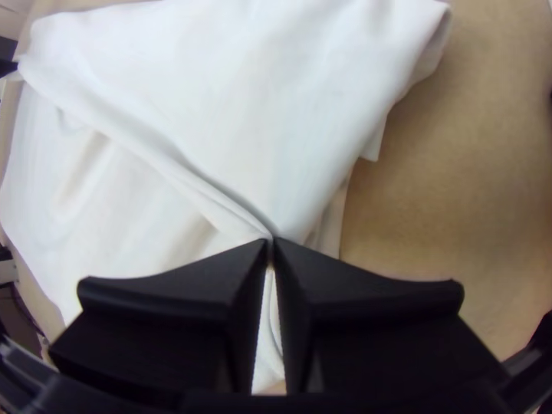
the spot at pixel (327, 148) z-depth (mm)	121
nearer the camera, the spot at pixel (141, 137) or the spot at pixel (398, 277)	spot at pixel (398, 277)
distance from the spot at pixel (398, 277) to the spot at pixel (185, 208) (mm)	129
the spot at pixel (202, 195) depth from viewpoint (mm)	143
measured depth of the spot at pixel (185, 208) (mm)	156
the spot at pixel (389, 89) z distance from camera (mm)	108
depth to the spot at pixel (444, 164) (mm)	110
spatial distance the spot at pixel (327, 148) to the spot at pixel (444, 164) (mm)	61
